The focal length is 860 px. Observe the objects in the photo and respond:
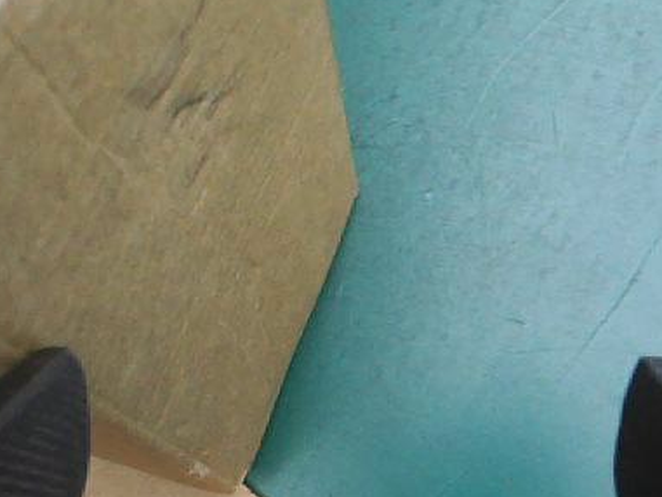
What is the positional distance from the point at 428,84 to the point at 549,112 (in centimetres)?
4.1

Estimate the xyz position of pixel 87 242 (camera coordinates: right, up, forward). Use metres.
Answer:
(-0.035, 0.001, 0.125)

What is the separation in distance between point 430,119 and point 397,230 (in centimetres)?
4.0

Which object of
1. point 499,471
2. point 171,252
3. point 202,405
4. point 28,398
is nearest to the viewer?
point 28,398

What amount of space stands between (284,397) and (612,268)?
0.109 metres

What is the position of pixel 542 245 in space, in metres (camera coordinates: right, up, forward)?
(0.067, 0.001, 0.270)

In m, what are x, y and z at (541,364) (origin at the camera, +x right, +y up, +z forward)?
(0.064, -0.035, 0.263)

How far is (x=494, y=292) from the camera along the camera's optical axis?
26.9 centimetres

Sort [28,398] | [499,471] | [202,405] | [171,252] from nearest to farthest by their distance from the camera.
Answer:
[28,398] → [171,252] → [202,405] → [499,471]

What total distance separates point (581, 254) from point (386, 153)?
0.070 m

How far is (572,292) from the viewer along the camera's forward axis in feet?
0.872

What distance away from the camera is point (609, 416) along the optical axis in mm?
257

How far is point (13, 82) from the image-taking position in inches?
3.81

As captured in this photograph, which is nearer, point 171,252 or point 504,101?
point 171,252

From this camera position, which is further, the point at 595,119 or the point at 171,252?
the point at 595,119

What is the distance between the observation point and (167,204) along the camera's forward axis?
143 millimetres

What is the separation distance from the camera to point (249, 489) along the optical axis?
0.887 feet

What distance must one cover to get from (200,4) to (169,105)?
16mm

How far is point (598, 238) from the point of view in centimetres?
26.8

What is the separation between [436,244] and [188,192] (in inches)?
5.47

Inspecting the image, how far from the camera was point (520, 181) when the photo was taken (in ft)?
0.904

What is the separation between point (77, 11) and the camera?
10.3 cm

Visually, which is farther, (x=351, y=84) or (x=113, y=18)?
(x=351, y=84)
